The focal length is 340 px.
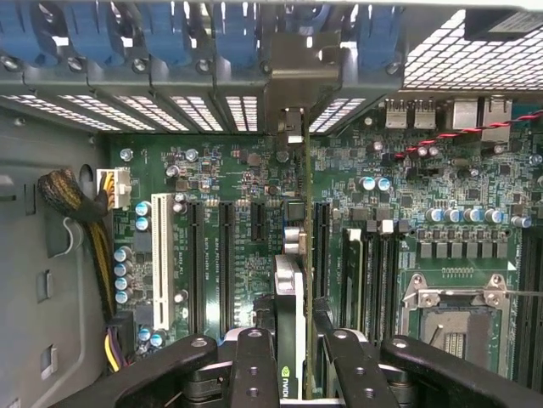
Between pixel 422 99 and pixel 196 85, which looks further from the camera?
pixel 422 99

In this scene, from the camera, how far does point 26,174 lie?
14.7 cm

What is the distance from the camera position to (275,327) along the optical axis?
131mm

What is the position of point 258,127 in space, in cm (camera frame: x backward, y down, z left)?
(-19.1, -4.6, 0.7)

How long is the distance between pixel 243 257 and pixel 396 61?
151 millimetres

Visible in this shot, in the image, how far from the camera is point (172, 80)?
0.107m

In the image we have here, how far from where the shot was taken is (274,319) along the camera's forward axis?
134 millimetres

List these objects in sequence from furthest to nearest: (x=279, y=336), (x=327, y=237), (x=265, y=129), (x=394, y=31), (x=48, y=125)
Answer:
(x=327, y=237) → (x=265, y=129) → (x=48, y=125) → (x=279, y=336) → (x=394, y=31)

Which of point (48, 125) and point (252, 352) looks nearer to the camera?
point (252, 352)

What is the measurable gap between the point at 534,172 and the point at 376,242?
0.119m

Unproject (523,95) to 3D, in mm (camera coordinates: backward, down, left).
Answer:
(-189, -64, -144)

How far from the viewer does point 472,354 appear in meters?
0.229

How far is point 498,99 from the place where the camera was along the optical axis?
0.189 m

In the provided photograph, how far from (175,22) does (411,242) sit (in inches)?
7.63

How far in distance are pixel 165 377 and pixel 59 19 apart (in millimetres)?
106

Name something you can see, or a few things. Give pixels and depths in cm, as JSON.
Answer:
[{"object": "metal socket", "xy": [458, 315], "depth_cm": 22.6}, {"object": "gpu", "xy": [288, 290], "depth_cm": 13.4}, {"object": "blue clips", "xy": [170, 35], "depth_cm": 9.2}, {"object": "green board", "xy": [213, 170], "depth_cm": 21.6}]

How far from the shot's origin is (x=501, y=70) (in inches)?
5.90

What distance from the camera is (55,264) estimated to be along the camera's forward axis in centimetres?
16.9
